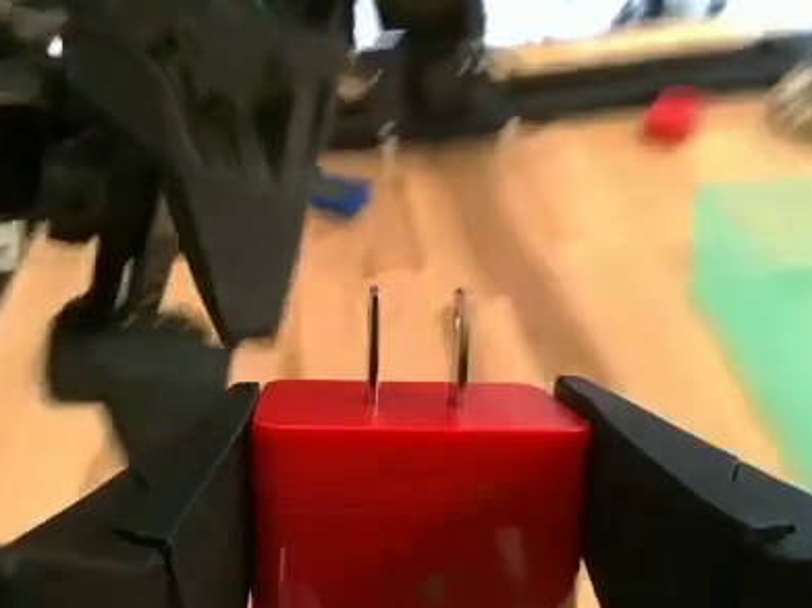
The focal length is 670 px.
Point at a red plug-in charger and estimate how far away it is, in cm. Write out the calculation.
Location: (420, 476)
Endpoints: (254, 477), (582, 477)
Size in the image = 582 - 254 = 328 px
Real size ≈ 4.3 cm
Depth = focal length · real size / size in the image = 670 · 4.3 / 328 = 8.8 cm
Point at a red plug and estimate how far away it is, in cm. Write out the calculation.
Location: (673, 111)
Endpoints: (646, 115), (698, 115)
Size in the image = 698 - 646 = 52 px
Real size ≈ 4.1 cm
Depth = focal length · real size / size in the image = 670 · 4.1 / 52 = 52.8 cm
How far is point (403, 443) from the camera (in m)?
0.086
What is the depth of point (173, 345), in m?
0.221
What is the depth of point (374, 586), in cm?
8.7
